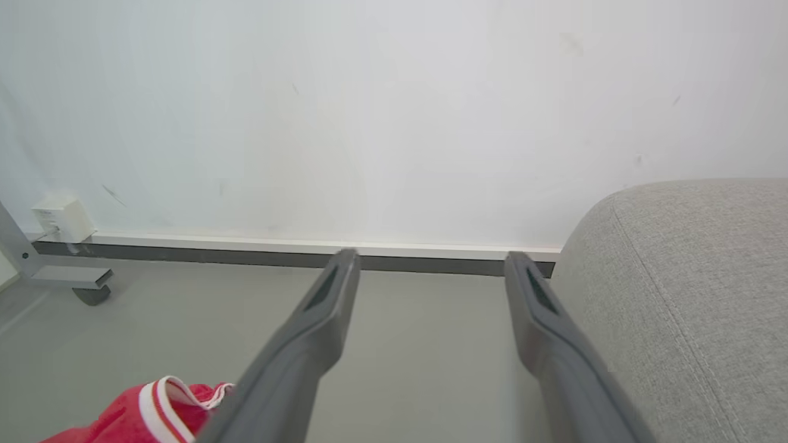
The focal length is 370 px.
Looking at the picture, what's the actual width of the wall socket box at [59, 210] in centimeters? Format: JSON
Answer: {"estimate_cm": 9.8}
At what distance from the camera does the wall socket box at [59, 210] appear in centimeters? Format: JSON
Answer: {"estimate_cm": 75.7}
